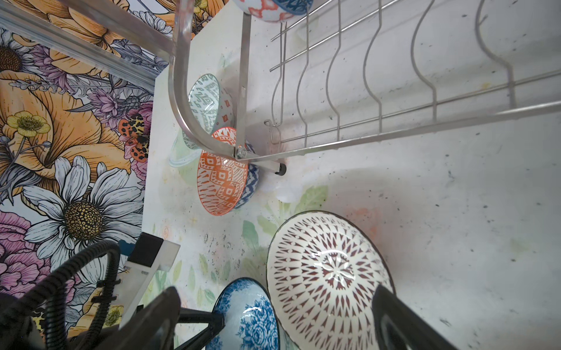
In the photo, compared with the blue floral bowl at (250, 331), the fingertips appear higher.
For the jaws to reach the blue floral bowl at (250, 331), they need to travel 28 mm left, 173 mm down and 80 mm forward.
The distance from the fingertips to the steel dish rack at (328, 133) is 188 mm.
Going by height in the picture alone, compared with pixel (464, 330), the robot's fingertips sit higher.
